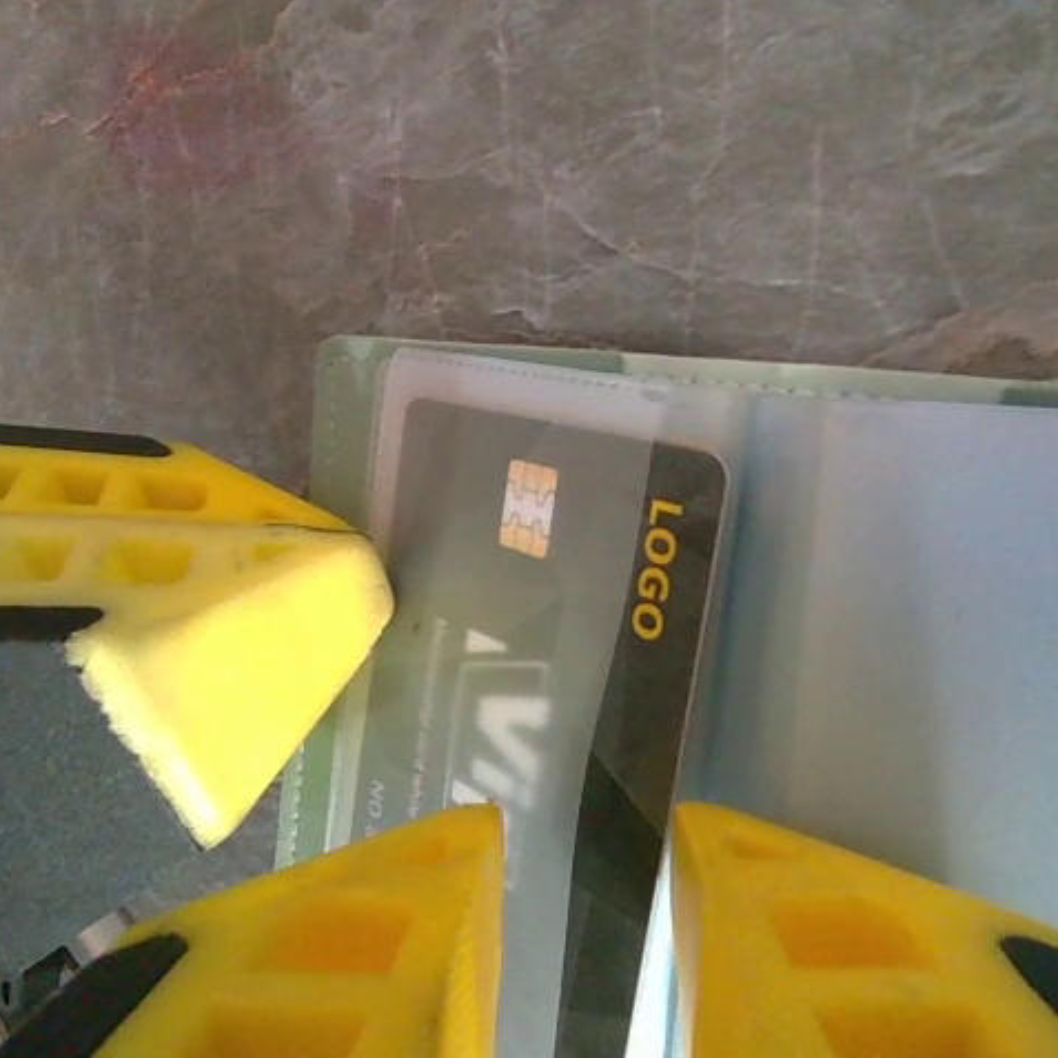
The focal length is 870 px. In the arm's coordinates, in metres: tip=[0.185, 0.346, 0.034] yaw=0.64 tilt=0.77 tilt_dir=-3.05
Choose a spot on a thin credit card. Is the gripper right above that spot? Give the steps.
Thin credit card: at (551, 548)
Where the gripper would land: (636, 819)
Gap right in the image ≈ -0.012 m
Gap up in the image ≈ 0.030 m
Image right, in the arm's axes = (cos(yaw), sin(yaw)) = (cos(0.64), sin(0.64)) = (0.802, 0.597)
Image up, in the arm's axes = (-sin(yaw), cos(yaw)) = (-0.597, 0.802)
Move = gap right × image right + gap up × image up = -0.012 × (0.802, 0.597) + 0.030 × (-0.597, 0.802) = (-0.028, 0.017) m
Goal = tip + move = (0.185, 0.346) + (-0.028, 0.017) = (0.157, 0.363) m
Distance to move = √((-0.028)² + 0.017²) = 0.033 m
Lined up (within 0.02 m)? 0.033 ≥ 0.02, so no
